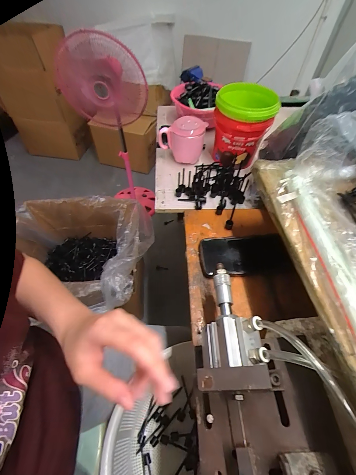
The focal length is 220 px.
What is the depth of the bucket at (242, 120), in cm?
55.0
